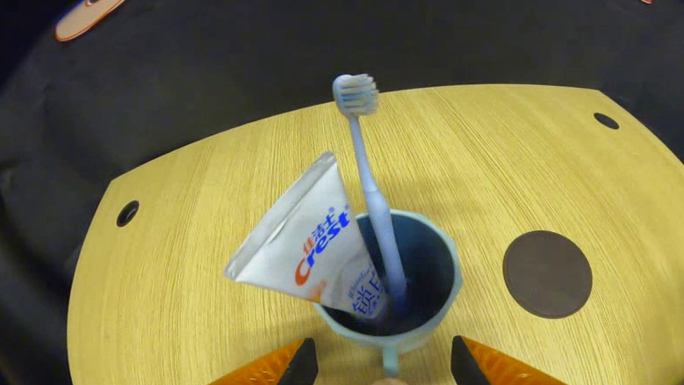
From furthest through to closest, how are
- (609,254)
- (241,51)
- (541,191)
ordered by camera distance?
(241,51) > (541,191) > (609,254)

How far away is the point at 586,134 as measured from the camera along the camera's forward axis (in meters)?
0.30

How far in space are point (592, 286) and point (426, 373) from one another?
176 millimetres

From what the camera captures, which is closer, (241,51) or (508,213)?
(508,213)

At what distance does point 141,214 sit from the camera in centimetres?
35.9

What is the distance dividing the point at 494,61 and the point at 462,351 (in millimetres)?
498

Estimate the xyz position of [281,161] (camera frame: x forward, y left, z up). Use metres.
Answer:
(0.356, 0.078, 0.047)

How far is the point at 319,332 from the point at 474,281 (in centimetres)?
13.6

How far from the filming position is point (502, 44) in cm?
35.9

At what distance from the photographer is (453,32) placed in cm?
35.1

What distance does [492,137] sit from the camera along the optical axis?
0.32m

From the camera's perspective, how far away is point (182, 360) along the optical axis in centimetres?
19.3

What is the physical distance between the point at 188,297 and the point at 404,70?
464 mm

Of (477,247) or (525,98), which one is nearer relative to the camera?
(477,247)

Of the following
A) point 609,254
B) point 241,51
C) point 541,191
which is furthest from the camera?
point 241,51

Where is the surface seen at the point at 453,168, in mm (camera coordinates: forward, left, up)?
(290, -120, 33)

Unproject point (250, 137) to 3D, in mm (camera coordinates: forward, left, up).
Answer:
(418, 143, 100)

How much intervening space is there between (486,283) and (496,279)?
0.01 meters

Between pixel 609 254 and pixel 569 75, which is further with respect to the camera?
pixel 569 75

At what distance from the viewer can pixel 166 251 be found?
11.41 inches

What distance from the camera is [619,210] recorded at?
205mm

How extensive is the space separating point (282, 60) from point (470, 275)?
40.6cm

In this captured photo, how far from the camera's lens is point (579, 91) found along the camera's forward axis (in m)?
0.39
